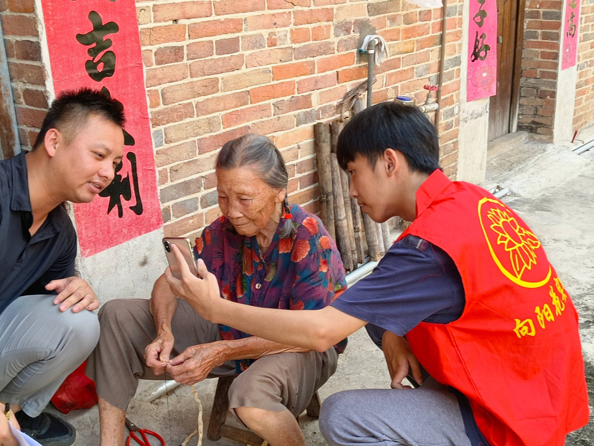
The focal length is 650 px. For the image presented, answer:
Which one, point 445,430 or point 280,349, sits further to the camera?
point 280,349

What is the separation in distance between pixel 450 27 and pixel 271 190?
10.2 feet

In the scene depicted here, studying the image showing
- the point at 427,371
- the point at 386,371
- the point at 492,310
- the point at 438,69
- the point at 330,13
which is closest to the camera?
the point at 492,310

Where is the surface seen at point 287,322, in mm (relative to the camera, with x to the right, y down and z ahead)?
(-28, 289, 1911)

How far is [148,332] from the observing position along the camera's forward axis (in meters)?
2.44

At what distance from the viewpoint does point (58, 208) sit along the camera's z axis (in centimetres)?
244

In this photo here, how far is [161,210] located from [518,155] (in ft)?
15.7

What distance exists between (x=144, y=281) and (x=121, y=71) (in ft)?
3.20

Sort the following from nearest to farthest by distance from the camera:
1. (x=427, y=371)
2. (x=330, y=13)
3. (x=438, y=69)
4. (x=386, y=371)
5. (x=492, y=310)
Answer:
(x=492, y=310) → (x=427, y=371) → (x=386, y=371) → (x=330, y=13) → (x=438, y=69)

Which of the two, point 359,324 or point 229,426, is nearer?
point 359,324

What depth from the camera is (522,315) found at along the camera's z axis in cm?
184

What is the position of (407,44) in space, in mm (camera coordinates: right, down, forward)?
(763, -1231, 4520)

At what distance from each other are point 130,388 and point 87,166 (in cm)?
81

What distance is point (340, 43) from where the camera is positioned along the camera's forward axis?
13.2 feet

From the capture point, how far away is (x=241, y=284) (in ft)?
8.16

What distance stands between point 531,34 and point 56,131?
5.97 metres

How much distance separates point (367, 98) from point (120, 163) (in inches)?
76.4

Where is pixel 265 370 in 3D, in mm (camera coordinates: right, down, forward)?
(-104, 491, 2186)

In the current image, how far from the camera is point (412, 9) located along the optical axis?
14.7 feet

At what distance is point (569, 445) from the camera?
2646 mm

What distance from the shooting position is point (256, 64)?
3.48 m

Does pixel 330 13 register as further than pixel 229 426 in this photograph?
Yes

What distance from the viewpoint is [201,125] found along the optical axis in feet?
10.6
